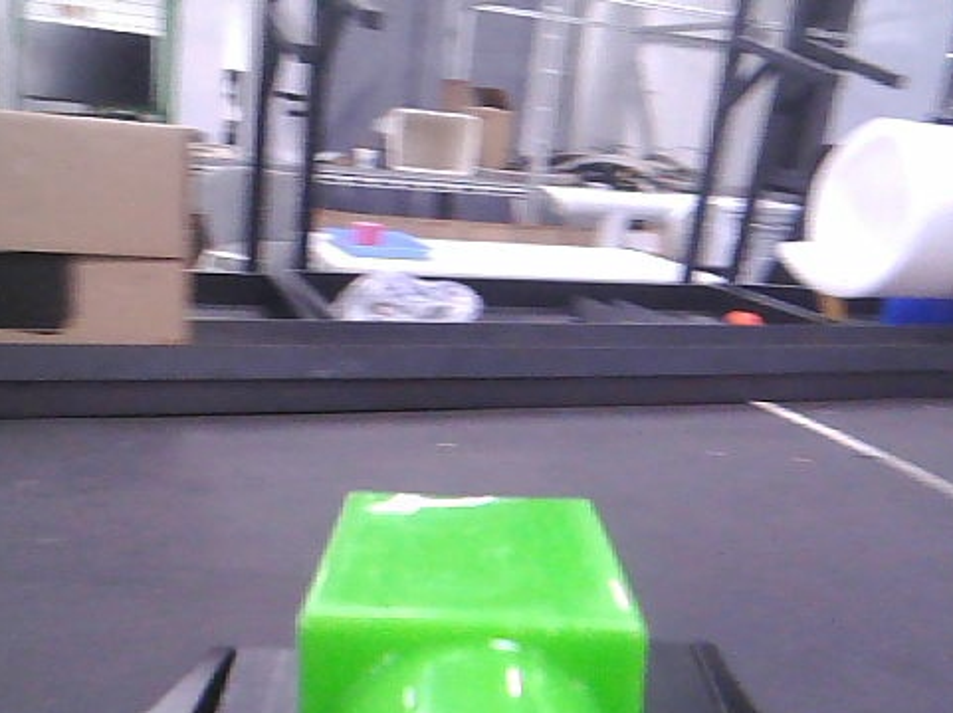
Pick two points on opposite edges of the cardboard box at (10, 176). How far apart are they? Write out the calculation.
Real size ≈ 11.8 cm
Edges: (7, 250), (13, 114)
Size in pixels = sqrt((13 - 7)^2 + (250 - 114)^2) = 136 px
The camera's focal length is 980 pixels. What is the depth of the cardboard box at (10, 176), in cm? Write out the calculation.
Depth = focal length * real size / size in pixels = 980 * 11.8 / 136 = 85.0 cm
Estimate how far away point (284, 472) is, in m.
0.88
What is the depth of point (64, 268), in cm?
90.5
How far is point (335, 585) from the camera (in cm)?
10.6
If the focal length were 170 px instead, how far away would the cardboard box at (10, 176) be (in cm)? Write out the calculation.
Depth = focal length * real size / size in pixels = 170 * 11.8 / 136 = 14.8 cm
